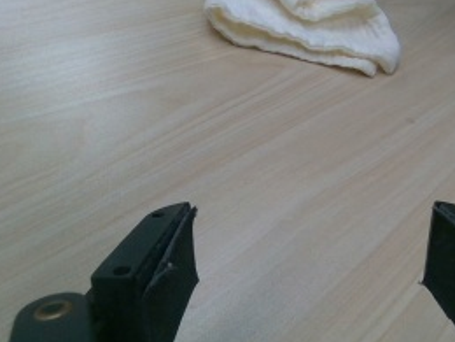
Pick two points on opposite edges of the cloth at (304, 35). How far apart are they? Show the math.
True size ≈ 13.2 cm
Edge pixels: (223, 35), (396, 35)
Size in the image = 396 - 223 = 173 px
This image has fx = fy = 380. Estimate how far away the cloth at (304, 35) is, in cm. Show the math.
Depth = focal length · true size / size in the image = 380 · 13.2 / 173 = 29.0 cm
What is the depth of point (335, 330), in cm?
15.7
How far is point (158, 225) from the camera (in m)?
0.085
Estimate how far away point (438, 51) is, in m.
0.324
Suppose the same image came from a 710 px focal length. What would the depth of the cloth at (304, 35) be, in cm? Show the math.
Depth = focal length · true size / size in the image = 710 · 13.2 / 173 = 54.2 cm
